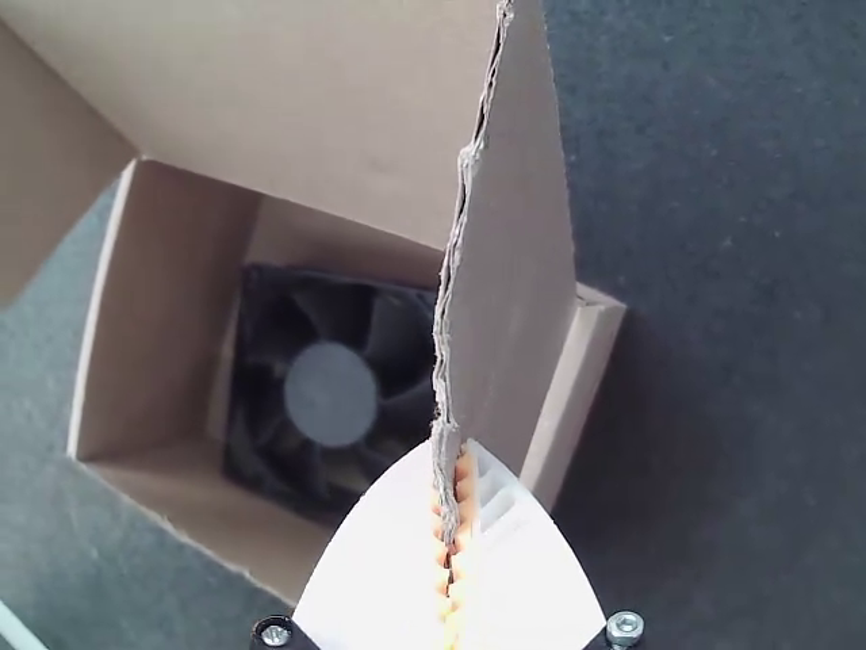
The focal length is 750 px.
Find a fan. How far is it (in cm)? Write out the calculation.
Pixel: (332, 386)
Edge pixels: (319, 521), (345, 278)
Apparent span = √((345 − 319)² + (521 − 278)²) = 244 px
Actual span ≈ 10.4 cm
Depth = focal length × actual span ÷ apparent span = 750 × 10.4 ÷ 244 = 32.0 cm
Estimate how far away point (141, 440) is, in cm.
30.1
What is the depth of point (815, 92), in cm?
24.9
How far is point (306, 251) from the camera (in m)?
0.320
